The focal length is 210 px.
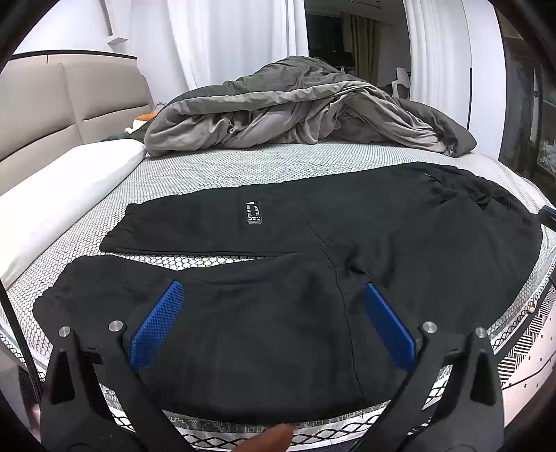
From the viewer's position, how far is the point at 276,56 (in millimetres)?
1580

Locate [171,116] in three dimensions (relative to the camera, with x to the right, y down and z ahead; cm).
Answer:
(-33.8, -35.9, 59.2)

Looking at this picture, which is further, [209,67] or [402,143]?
[209,67]

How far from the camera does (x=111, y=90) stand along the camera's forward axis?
2.717ft

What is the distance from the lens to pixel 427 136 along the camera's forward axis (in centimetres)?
66.8

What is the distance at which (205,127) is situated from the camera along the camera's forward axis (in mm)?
633

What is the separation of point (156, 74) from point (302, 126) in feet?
6.21

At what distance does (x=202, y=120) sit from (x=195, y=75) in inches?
62.67

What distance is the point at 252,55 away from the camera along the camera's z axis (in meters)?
1.63

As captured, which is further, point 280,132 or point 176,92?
point 176,92

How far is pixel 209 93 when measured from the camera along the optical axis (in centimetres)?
56.4

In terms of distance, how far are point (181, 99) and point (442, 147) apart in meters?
1.07

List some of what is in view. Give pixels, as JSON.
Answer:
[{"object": "black pants", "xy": [313, 278]}]

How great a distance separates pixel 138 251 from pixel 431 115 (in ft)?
3.88

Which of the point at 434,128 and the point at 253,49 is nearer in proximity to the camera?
the point at 434,128

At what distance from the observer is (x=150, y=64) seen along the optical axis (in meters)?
1.40

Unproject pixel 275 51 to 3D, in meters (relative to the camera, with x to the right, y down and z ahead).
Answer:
(0.035, -1.640, 1.544)

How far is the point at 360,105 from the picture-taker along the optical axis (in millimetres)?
625
